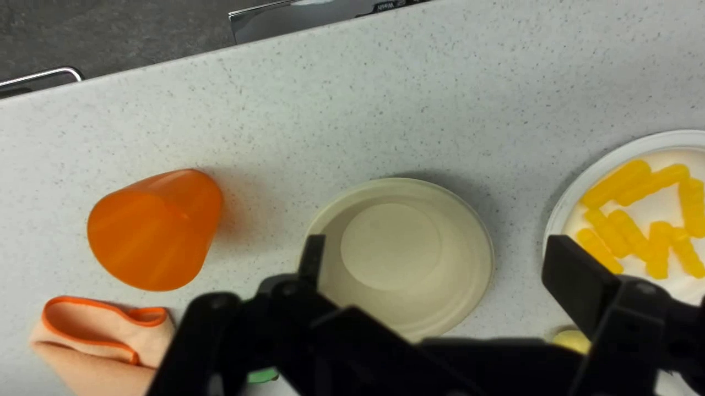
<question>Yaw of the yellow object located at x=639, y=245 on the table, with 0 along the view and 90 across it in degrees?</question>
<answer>48</answer>
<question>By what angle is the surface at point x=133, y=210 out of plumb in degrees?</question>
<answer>87</answer>
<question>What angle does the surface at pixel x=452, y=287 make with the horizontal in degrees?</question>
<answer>44</answer>
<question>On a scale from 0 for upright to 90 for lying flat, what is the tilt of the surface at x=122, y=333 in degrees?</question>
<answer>82</answer>
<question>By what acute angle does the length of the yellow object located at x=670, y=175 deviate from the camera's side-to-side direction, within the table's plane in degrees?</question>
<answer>28</answer>
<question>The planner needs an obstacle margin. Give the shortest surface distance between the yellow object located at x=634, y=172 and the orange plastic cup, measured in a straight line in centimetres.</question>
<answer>28.4</answer>
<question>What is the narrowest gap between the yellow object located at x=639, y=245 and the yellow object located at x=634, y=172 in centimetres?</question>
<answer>1.5</answer>
